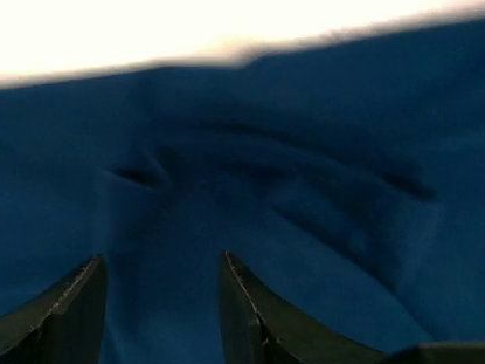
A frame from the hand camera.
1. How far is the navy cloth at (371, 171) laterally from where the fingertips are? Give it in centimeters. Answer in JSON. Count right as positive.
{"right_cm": 8.3}
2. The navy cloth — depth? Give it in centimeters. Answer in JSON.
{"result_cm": 18.5}
